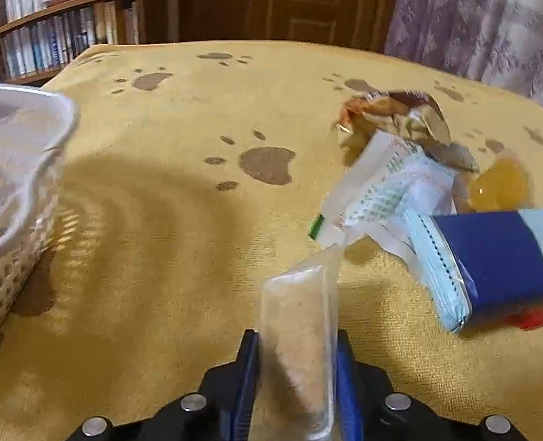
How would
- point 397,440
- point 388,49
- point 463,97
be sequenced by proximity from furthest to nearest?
point 388,49
point 463,97
point 397,440

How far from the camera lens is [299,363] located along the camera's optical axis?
0.106m

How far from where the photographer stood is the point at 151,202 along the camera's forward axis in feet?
0.594

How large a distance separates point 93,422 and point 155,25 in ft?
4.176

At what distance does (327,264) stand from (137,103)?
0.227m

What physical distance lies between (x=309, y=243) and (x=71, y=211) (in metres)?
0.137

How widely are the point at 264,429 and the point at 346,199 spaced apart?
4.56 inches

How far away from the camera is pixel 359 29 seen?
1122 mm

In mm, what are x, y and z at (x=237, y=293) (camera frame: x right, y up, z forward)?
(-16, -33, 146)

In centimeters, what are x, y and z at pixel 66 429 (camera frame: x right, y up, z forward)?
(-8.2, -7.7, 9.1)

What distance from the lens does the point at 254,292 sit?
14.7 centimetres

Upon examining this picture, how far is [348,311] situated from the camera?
0.143m

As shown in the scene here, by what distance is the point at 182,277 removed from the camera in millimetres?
149

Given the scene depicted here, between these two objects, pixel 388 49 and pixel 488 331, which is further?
pixel 388 49

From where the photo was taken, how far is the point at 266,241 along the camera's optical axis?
170mm

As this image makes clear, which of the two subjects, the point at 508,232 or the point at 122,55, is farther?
the point at 122,55

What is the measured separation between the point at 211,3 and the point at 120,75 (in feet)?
3.375

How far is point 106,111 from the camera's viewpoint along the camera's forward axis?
0.251m

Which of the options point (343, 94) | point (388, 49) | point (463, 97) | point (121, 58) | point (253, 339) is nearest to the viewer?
point (253, 339)

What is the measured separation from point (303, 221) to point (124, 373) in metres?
0.120

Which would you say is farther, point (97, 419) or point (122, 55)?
point (122, 55)

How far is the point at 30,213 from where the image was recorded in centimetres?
8.5

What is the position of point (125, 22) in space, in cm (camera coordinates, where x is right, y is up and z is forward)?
(-51.5, 70.5, 92.5)
